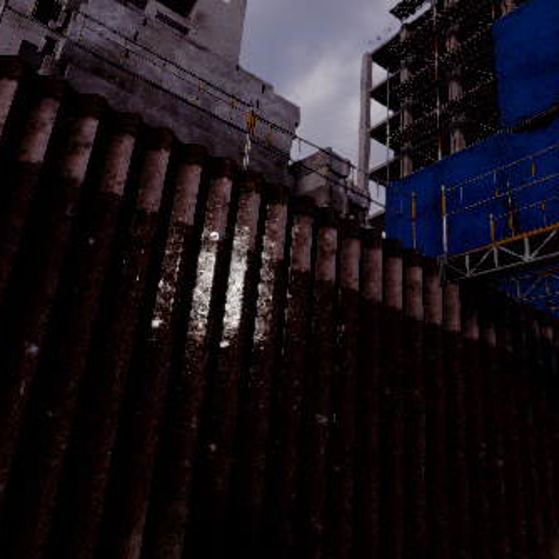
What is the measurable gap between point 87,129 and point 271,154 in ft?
11.9

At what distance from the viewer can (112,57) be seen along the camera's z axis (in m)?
7.41

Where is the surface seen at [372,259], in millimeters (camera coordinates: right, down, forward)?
(1423, -352, 8988)

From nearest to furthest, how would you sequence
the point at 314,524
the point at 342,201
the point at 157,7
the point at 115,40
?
the point at 314,524
the point at 115,40
the point at 342,201
the point at 157,7

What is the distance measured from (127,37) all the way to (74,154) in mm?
2272

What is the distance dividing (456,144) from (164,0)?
2614cm

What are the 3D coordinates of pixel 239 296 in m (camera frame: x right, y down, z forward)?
(-0.58, 0.20, 7.04)

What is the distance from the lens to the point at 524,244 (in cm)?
935

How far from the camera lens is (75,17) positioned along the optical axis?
780cm

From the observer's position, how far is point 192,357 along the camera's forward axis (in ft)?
21.0

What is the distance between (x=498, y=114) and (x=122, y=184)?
113 ft

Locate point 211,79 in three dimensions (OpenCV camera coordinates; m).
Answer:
(-1.17, -3.28, 8.54)

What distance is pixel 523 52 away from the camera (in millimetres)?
32266

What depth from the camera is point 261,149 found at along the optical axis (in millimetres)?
8913

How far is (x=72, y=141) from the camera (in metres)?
6.06

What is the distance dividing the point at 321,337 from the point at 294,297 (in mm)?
696

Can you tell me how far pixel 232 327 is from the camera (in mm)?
6884

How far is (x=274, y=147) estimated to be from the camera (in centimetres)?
910

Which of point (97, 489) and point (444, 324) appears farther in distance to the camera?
point (444, 324)

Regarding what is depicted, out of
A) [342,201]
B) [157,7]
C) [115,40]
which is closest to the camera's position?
[115,40]

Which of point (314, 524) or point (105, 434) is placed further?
point (314, 524)

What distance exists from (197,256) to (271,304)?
1.22 meters

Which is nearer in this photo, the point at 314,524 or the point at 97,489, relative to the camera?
the point at 97,489
